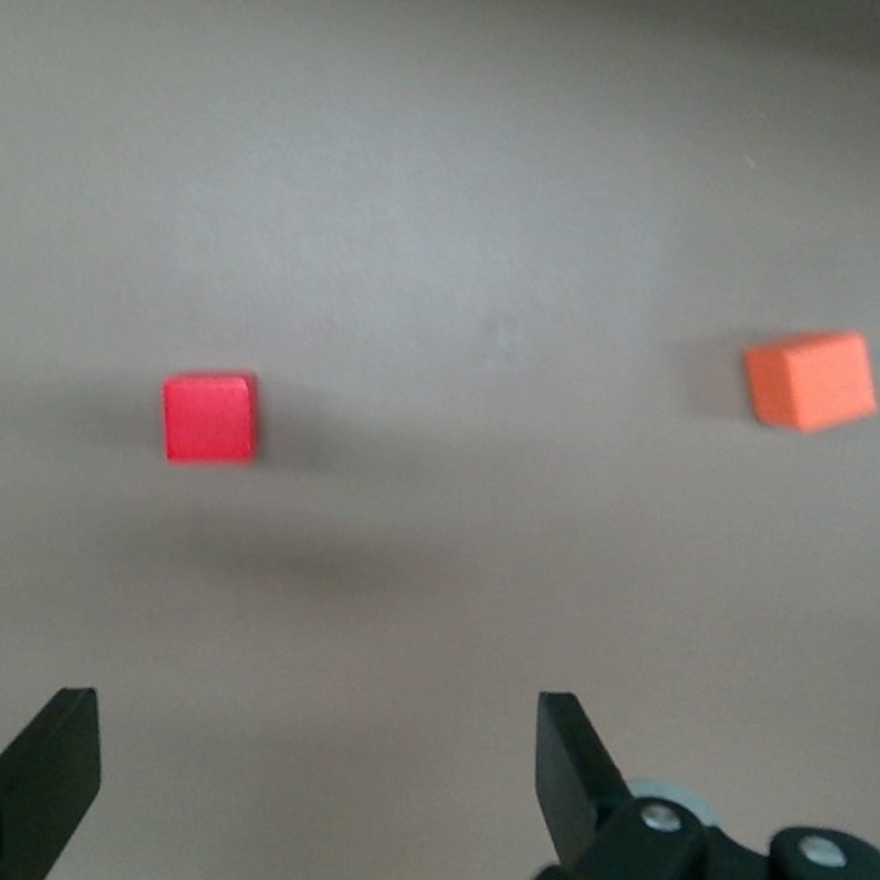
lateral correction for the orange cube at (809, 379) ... right
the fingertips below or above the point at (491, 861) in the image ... above
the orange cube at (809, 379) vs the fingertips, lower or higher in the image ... higher
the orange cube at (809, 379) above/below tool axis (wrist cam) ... up by 66 millimetres
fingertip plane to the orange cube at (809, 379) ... 289 millimetres
